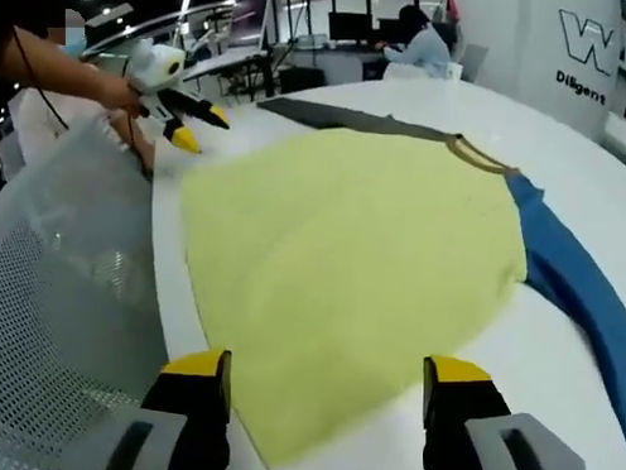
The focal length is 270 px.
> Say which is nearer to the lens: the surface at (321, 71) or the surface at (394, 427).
The surface at (394, 427).
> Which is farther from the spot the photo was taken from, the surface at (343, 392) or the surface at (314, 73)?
I'd go with the surface at (314, 73).
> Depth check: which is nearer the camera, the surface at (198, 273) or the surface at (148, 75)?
The surface at (198, 273) sits closer.
